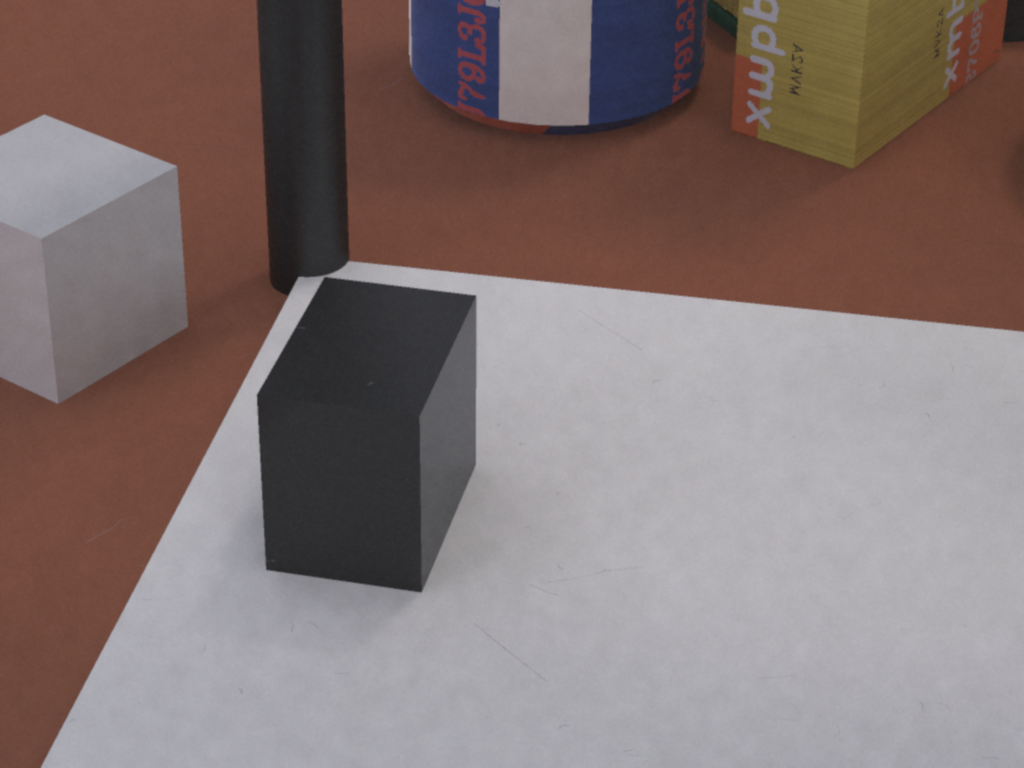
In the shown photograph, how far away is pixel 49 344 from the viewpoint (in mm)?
600

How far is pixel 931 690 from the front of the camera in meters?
0.511

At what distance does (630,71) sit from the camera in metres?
0.717

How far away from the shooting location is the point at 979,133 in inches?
28.84

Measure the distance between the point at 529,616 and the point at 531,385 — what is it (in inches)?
3.51

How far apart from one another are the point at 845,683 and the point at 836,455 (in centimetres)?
8.2

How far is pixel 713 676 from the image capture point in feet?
1.688

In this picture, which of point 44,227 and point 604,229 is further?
point 604,229

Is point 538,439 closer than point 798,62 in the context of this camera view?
Yes

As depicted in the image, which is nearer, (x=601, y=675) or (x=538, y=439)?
(x=601, y=675)

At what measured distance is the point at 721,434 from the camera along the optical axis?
0.589 metres

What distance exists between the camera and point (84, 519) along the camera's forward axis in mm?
569

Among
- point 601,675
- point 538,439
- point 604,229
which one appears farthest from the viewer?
point 604,229

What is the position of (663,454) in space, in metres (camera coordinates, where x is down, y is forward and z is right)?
(0.016, 0.582, 0.034)

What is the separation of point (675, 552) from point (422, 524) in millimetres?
58

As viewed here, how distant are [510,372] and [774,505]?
0.261 ft

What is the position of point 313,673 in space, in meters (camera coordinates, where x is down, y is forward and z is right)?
(0.058, 0.514, -0.040)

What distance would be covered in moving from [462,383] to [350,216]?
148mm

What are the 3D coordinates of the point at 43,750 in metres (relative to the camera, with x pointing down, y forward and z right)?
(0.072, 0.503, -0.092)

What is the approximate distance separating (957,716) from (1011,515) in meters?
0.072

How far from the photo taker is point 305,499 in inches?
20.90

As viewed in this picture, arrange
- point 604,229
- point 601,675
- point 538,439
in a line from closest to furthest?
point 601,675 < point 538,439 < point 604,229

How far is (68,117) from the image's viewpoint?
736mm
